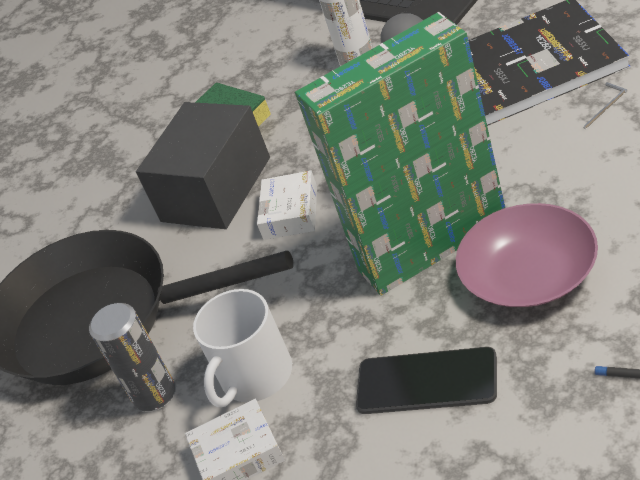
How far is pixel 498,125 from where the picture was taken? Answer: 5.0 feet or so.
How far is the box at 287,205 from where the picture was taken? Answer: 4.9 feet or so.
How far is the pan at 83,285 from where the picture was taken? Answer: 5.0 feet or so.
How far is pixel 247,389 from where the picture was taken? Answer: 4.3 feet or so.
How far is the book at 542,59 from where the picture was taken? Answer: 5.2 feet or so.
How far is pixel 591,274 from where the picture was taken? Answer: 4.3 feet or so.
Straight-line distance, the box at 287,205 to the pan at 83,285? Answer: That's roughly 0.9 feet.
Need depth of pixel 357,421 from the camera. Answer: That's 4.1 feet.
